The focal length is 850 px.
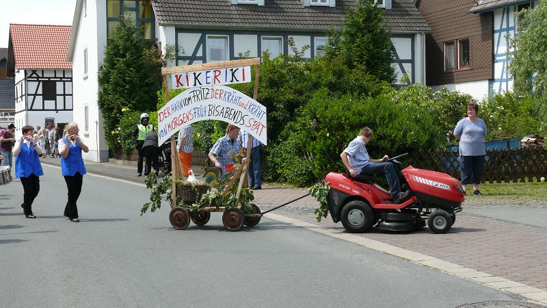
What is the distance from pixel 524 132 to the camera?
90.7ft

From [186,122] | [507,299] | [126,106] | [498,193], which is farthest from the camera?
[126,106]

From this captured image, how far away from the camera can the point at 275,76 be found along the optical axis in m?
22.0

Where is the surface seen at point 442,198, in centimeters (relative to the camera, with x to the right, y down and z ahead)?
(230, 61, 1160)

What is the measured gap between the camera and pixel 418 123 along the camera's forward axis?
61.8 ft

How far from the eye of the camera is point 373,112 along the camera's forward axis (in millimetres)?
18547

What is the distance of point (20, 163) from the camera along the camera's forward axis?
1432cm

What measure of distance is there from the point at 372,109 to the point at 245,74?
22.2ft

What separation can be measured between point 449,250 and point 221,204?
3595mm

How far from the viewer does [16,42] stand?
6575 centimetres

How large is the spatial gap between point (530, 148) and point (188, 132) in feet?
29.9

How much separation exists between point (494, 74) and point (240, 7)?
11.8m

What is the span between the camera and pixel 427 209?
11.9 meters

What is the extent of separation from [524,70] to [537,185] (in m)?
6.89

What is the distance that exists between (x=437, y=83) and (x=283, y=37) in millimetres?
8363

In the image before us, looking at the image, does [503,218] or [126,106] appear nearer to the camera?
[503,218]

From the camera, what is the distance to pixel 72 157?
539 inches

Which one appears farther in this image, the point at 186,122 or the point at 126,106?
the point at 126,106

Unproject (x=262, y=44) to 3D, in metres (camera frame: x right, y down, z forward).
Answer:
(-0.49, -5.05, 39.56)

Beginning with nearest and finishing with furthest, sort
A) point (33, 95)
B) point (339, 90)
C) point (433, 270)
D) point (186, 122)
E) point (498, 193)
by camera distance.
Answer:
point (433, 270), point (186, 122), point (498, 193), point (339, 90), point (33, 95)

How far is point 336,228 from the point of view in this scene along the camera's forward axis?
40.8 feet

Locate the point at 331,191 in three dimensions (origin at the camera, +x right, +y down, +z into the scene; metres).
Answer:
(0.81, 0.53, 11.91)

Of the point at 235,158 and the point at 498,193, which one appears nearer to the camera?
the point at 235,158
